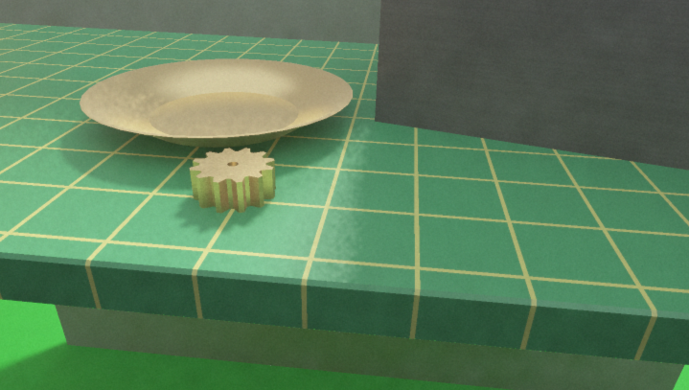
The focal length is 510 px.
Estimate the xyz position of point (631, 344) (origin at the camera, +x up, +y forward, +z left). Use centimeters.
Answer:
(-6.7, 22.5, -12.9)

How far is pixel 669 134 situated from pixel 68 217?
38.0 cm

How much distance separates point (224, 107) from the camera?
1.398 ft

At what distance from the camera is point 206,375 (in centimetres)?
120.4

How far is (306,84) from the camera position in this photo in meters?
0.457

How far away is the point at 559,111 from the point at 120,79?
0.350m

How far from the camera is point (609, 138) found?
1.173ft

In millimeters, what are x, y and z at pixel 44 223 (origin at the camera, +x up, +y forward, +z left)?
(-15, 269, 156)

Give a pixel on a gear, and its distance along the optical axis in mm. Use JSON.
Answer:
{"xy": [233, 179], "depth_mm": 276}

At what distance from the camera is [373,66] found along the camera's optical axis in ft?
1.897

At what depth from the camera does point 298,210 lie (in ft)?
0.940

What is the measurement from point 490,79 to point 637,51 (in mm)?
95

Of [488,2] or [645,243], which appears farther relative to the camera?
[488,2]

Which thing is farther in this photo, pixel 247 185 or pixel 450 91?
pixel 450 91

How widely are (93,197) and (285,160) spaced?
118 mm

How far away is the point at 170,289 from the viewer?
0.792 ft

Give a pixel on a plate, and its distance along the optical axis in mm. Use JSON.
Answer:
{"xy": [217, 101], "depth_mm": 441}

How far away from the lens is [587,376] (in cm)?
113.2
